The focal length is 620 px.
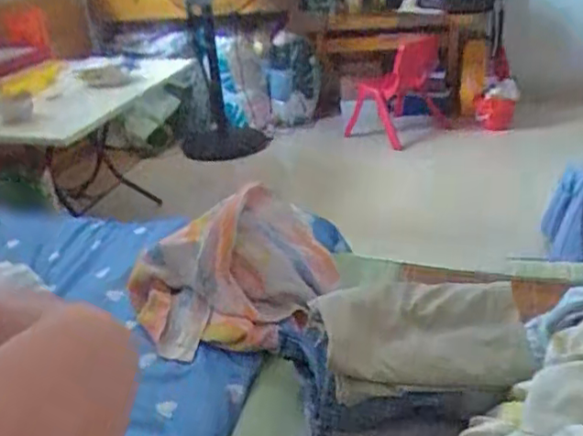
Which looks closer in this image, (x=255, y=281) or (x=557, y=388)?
(x=557, y=388)

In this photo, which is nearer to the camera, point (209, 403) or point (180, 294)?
point (209, 403)

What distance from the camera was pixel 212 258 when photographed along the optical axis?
3.388 ft

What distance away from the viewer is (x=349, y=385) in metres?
0.747

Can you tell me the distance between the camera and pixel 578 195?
6.304 feet

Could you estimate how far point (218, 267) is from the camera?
1.023 metres

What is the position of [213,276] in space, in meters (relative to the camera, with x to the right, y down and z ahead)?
(-0.130, 0.096, 1.026)

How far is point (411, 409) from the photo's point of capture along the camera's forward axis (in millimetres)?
740

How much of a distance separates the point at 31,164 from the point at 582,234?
1855mm

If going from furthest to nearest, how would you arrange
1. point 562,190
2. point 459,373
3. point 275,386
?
point 562,190, point 275,386, point 459,373

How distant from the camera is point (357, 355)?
2.496 feet

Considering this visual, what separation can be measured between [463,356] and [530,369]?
0.078 m

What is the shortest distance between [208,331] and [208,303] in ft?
0.149

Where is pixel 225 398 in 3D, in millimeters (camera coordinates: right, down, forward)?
(-96, 265, 906)

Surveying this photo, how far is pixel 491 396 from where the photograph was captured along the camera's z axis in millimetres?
711

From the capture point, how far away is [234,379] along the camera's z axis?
0.939 m

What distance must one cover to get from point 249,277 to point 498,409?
445 mm

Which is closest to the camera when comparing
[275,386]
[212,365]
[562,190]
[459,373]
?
[459,373]

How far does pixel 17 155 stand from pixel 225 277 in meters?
1.455

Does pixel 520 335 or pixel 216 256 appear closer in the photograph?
pixel 520 335

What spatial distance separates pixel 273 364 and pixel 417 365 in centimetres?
24.6

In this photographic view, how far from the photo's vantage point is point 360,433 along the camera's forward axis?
76.8 cm

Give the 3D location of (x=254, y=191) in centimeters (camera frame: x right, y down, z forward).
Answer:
(-6.8, -4.8, 114.2)
